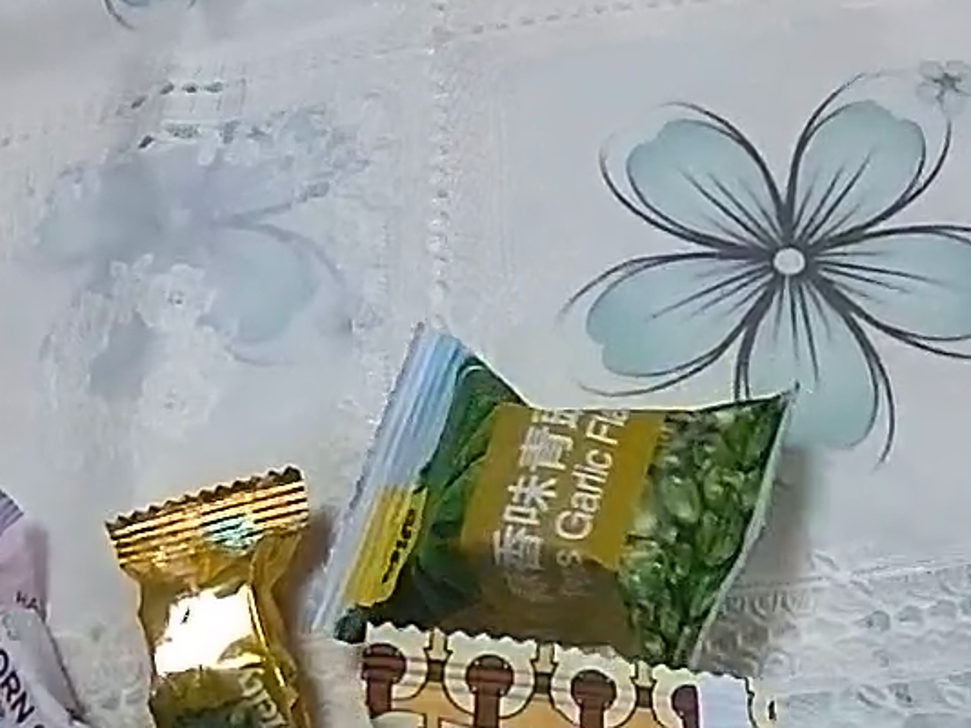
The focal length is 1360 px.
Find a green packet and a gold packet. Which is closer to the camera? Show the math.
Green packet: pixel (582, 528), depth ≈ 19.1 cm
Gold packet: pixel (210, 561), depth ≈ 21.5 cm
Depths: 19.1 < 21.5
Closer: green packet
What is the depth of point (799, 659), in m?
0.206
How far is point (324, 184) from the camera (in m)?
0.256
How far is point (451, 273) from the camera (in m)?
0.244
